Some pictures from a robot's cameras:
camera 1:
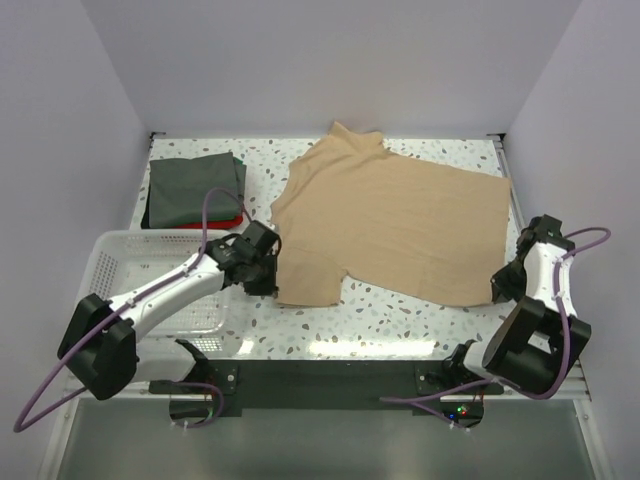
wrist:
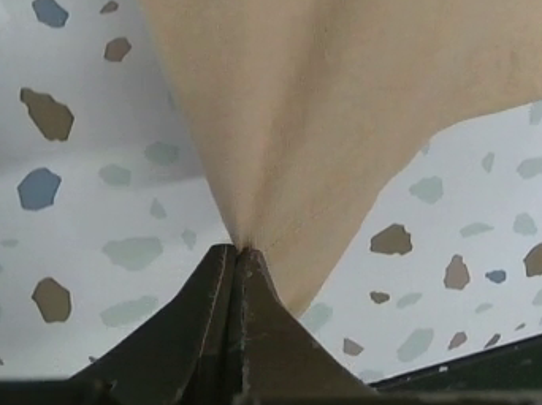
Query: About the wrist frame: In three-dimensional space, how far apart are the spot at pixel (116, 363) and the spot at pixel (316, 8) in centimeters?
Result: 13.0 cm.
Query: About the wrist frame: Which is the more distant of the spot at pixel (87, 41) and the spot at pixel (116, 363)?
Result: The spot at pixel (87, 41).
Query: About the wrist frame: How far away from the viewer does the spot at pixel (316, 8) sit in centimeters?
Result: 18.1 cm.
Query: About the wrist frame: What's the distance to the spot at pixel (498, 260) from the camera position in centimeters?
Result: 26.9 cm.
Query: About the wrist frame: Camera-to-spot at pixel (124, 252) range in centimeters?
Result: 21.4 cm.
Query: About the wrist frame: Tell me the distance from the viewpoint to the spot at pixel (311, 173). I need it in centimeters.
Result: 20.8 cm.
